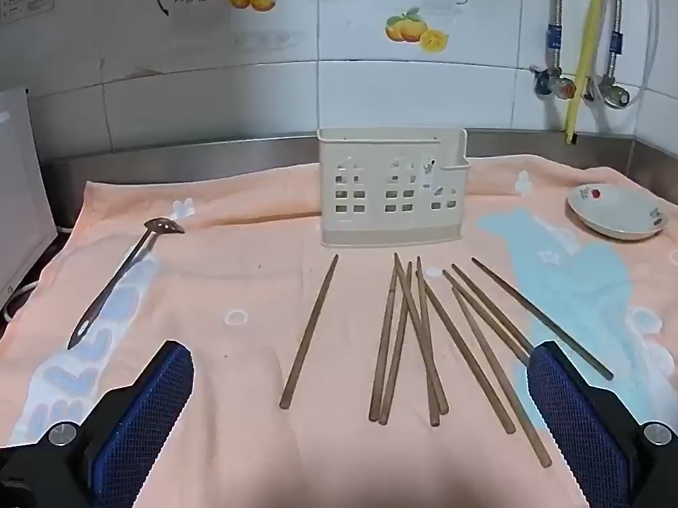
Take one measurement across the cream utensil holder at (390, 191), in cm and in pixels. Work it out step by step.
Actual size ≈ 18.8 cm
Opposite edges: (320, 188), (466, 184)
Apparent size = √((466 - 320)² + (188 - 184)²) = 146 px
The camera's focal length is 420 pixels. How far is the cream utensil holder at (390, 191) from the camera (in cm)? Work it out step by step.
Distance from the camera = focal length × actual size / apparent size = 420 × 18.8 / 146 = 54.1 cm
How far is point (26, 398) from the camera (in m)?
0.27
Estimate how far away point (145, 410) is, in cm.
7.9
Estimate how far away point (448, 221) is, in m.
0.55
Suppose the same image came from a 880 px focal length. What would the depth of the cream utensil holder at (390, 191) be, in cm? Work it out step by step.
Distance from the camera = focal length × actual size / apparent size = 880 × 18.8 / 146 = 113.3 cm
